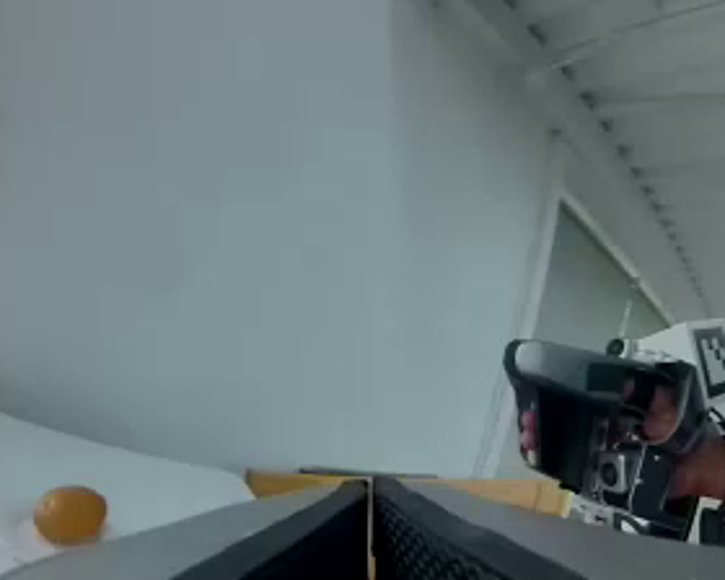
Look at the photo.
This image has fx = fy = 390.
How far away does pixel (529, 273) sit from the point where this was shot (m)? 1.798 meters
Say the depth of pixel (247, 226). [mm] 1024 millimeters
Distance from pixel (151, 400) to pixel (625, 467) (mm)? 980 millimeters
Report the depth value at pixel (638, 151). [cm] 211.1 centimeters
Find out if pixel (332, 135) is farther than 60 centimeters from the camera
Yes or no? yes
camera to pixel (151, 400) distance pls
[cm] 88.9 centimeters
